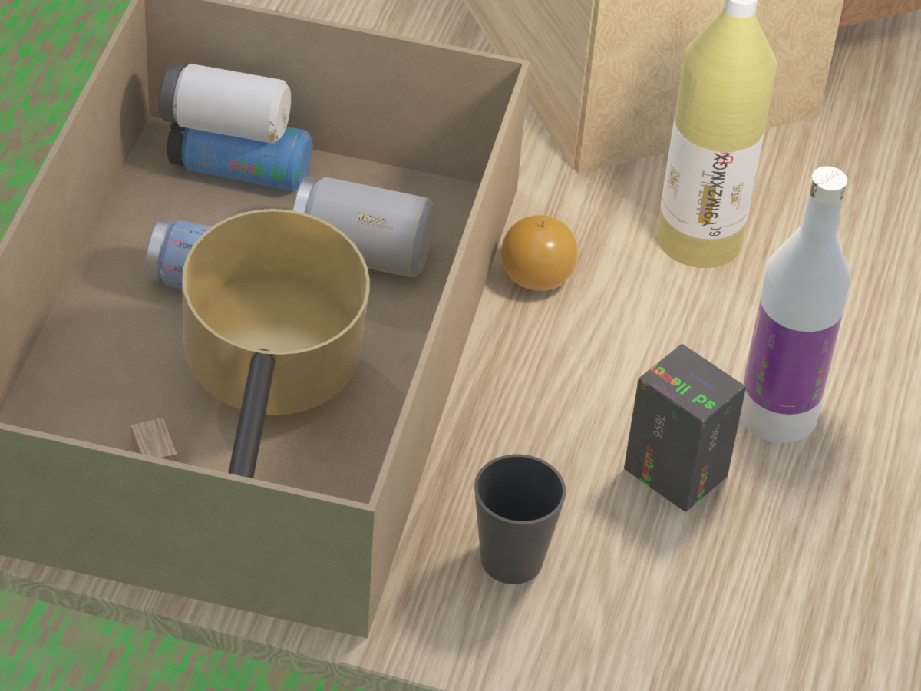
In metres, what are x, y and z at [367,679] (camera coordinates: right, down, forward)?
(-0.080, 0.287, 2.146)

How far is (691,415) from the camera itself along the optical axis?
219.9 cm

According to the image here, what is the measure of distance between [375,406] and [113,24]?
194.1 centimetres

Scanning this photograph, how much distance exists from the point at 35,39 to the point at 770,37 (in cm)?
184.1

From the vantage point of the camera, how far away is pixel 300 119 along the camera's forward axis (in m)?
2.566

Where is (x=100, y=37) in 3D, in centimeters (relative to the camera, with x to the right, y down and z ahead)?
(-59.2, -50.6, 410.3)

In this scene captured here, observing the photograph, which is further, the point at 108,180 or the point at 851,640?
the point at 108,180

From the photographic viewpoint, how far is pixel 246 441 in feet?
6.990

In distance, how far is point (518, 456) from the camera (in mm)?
2187

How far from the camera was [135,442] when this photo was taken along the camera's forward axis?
2278mm

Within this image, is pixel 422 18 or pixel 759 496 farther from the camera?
pixel 422 18

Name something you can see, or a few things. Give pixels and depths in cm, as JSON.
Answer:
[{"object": "jar", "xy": [373, 221], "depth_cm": 241.7}, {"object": "cup", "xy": [516, 515], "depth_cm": 223.0}]

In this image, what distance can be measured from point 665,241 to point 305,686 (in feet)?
3.230

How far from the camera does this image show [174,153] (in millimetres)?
2524

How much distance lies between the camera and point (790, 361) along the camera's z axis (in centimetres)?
226.9

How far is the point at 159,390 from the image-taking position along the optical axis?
2.344 metres

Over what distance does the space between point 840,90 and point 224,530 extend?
3.168ft

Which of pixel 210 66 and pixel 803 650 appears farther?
pixel 210 66
